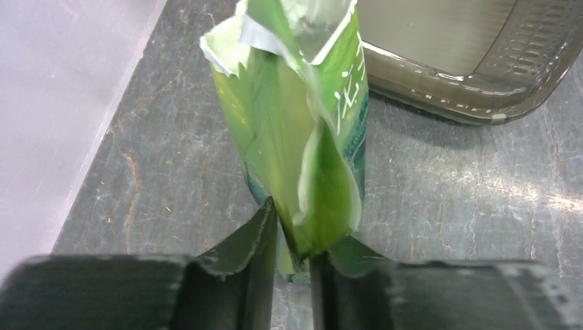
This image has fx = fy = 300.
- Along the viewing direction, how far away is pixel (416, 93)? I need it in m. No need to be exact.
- 0.32 meters
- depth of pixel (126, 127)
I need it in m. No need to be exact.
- 0.50 meters
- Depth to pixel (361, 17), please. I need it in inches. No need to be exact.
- 17 inches
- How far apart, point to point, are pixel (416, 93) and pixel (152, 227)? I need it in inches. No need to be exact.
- 16 inches
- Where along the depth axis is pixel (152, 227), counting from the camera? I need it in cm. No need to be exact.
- 45 centimeters
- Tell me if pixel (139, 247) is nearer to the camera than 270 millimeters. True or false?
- false
